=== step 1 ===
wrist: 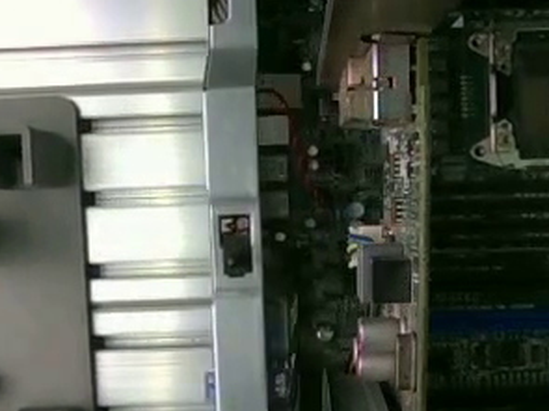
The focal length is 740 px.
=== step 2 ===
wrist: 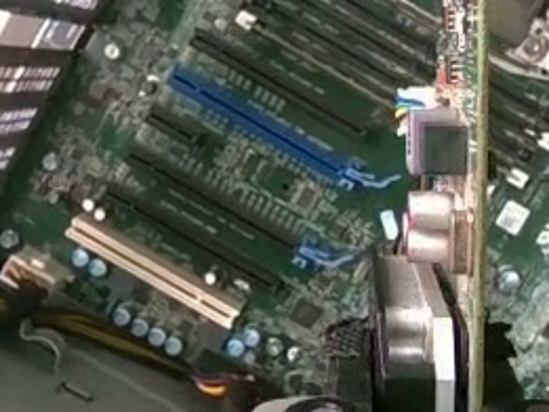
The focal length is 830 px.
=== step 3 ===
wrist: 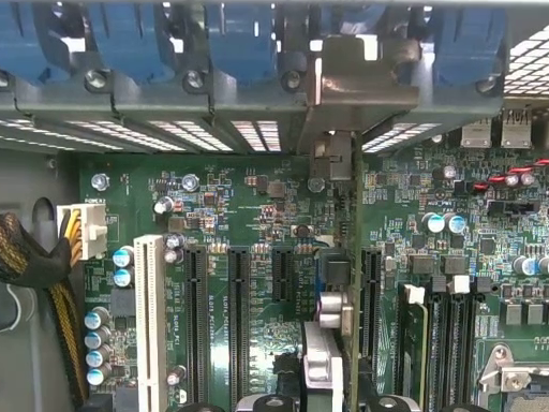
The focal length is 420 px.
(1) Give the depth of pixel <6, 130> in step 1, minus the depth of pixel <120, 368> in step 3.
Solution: 16.6 cm
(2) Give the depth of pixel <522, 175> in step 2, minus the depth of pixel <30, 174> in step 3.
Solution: 17.5 cm
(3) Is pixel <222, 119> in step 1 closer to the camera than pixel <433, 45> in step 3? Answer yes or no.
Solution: no
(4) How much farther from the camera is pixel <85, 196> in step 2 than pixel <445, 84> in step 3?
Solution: 31.1 cm
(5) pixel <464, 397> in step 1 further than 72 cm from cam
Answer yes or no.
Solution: no
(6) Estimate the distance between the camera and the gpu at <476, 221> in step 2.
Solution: approximately 12.9 cm
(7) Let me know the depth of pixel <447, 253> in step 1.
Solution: approximately 37.3 cm
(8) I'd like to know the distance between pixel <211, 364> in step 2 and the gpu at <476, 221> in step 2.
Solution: approximately 28.4 cm
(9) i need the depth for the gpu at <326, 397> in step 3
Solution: approximately 11.5 cm
